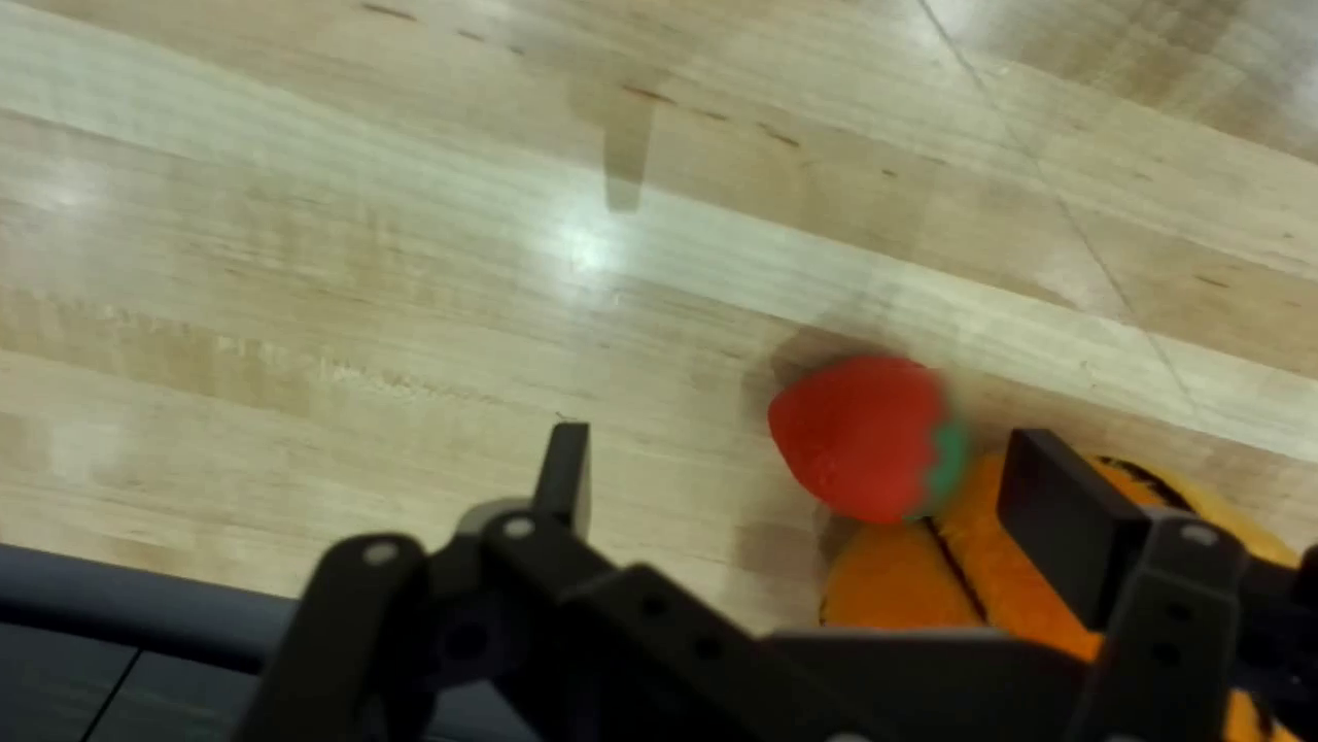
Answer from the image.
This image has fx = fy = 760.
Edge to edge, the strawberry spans 4.4 cm.
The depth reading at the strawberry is 19.2 cm.
